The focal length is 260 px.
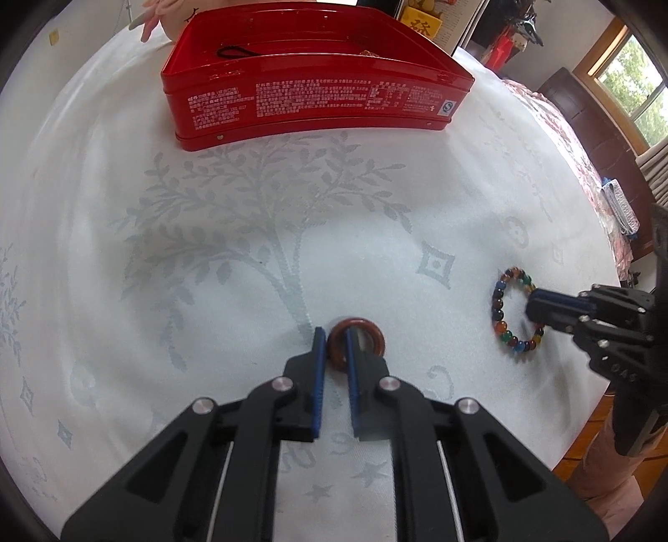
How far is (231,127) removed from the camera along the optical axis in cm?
14.8

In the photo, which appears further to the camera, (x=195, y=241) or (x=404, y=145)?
(x=404, y=145)

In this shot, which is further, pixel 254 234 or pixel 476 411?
pixel 254 234

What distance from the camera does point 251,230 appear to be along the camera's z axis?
0.461 ft

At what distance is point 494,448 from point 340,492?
0.307ft

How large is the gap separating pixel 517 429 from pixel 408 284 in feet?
0.46

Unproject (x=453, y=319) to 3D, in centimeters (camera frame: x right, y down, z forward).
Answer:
(7.3, 2.8, 14.5)

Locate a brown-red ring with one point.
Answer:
(368,329)

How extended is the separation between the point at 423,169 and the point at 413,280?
0.320ft

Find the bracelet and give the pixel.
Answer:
(507,333)

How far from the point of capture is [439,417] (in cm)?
6.8

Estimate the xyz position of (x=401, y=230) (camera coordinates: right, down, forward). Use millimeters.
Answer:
(43, -29, 159)

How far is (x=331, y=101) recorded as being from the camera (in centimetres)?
15.4

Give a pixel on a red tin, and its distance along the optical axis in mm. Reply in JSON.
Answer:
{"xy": [317, 104], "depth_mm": 154}

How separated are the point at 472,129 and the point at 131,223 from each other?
13.13 inches

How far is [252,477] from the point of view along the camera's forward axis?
0.144 feet

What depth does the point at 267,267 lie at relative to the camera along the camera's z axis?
5.33 inches

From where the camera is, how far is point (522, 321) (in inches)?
6.08

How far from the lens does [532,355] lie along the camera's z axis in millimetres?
147
